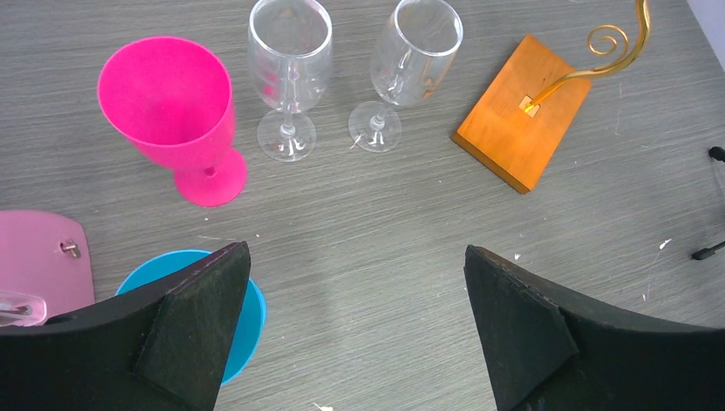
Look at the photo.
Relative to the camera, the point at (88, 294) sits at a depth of 13.2 in.
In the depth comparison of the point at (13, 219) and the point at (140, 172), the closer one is the point at (13, 219).
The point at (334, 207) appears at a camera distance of 16.5 in.
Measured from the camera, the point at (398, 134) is 18.2 in away.
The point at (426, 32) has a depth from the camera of 12.4 in.
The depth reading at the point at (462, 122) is 18.2 in.
